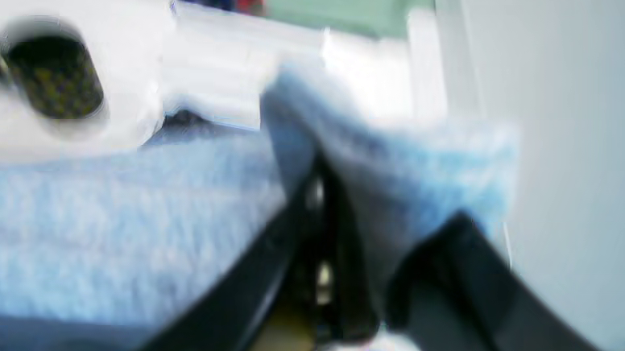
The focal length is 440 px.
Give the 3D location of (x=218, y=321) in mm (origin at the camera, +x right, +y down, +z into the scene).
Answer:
(-14, 22, 66)

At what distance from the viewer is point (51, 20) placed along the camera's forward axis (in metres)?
0.673

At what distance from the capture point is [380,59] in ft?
2.239

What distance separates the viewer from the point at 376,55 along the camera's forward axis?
2.249 feet

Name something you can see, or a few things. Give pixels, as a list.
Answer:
- t-shirt (54,227)

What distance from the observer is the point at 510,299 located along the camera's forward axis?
6.7 centimetres

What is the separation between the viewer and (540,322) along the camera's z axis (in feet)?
0.200

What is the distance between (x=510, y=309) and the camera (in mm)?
64

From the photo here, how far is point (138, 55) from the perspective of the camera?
0.654m

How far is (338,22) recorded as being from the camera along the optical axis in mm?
697
